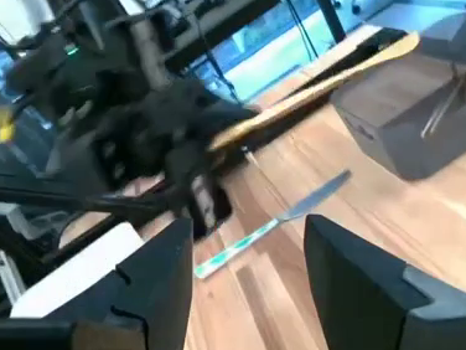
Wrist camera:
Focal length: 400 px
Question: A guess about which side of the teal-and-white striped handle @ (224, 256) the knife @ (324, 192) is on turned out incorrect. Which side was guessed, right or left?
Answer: Left.

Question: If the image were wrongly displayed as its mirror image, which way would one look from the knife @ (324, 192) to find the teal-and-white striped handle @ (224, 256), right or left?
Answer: Right.

